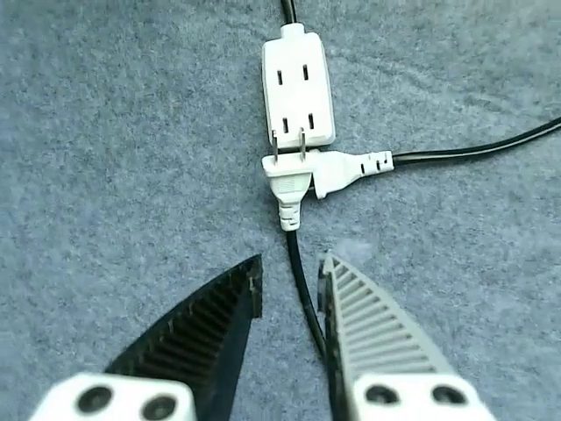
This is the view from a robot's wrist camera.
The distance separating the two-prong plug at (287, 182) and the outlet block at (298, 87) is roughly 4.4 cm.
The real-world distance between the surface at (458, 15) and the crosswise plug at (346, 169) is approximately 8.6 cm.
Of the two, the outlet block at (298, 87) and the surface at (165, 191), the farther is the surface at (165, 191).
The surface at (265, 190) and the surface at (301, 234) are 3.1 cm apart.
